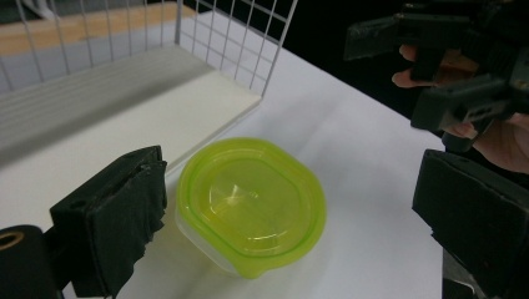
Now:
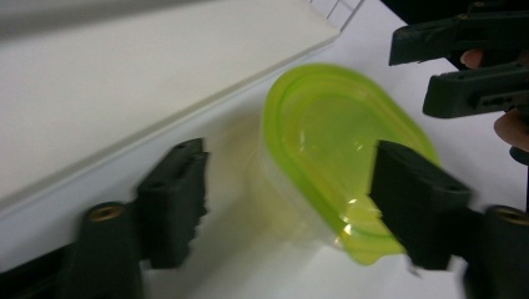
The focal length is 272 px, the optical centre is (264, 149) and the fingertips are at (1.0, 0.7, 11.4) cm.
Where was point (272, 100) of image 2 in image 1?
[184, 179]
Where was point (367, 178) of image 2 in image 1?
[264, 219]
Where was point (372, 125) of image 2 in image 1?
[267, 175]
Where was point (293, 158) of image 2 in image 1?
[202, 217]
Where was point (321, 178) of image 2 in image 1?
[224, 226]
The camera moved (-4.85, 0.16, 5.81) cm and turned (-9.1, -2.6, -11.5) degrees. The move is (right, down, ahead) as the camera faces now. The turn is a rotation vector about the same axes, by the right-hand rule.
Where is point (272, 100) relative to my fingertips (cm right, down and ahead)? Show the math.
Match in image 1: (184, 179)
Lens distortion: small
Corrected for the turn = (184, 179) rotated by (9.1, 2.6, 11.5) degrees = (197, 121)
Parallax in x = 197 - 272 = -75 px
Pixels from centre = 197 - 264 = -67 px
Depth = (focal length * move right - pixels from centre * move ahead) / parallax = (272 * (-4.85) - (-67) * 5.81) / (-75) = (-1319.2 - (-389.27)) / (-75) = -929.93 / (-75) = 12.4 cm
Right of the camera = (x - centre x) * depth / focal length = (272 - 264) * 12.4 / 272 = 0.4 cm
Down from the camera = (y - centre y) * depth / focal length = (100 - 149) * 12.4 / 272 = -2.2 cm
Offset = (right, down, depth) - fingertips = (0.4, -2.2, 12.4) - (1.0, 0.7, 11.4) = (-0.6, -2.9, 1.0) cm
If I closed now, would that point be between the fingertips? no
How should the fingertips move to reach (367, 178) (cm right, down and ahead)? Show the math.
Match in image 1: (264, 219)
Lens distortion: small
Corrected for the turn = (264, 219) rotated by (9.1, 2.6, 11.5) degrees = (267, 175)
Parallax in x = 267 - 367 = -100 px
Pixels from centre = 267 - 264 = 3 px
Depth = (focal length * move right - pixels from centre * move ahead) / parallax = (272 * (-4.85) - 3 * 5.81) / (-100) = (-1319.2 - 17.43) / (-100) = -1336.63 / (-100) = 13.4 cm
Right of the camera = (x - centre x) * depth / focal length = (367 - 264) * 13.4 / 272 = 5.1 cm
Down from the camera = (y - centre y) * depth / focal length = (178 - 149) * 13.4 / 272 = 1.4 cm
Offset = (right, down, depth) - fingertips = (5.1, 1.4, 13.4) - (1.0, 0.7, 11.4) = (4.1, 0.7, 2.0) cm
If I closed now, would that point be between the fingertips? no
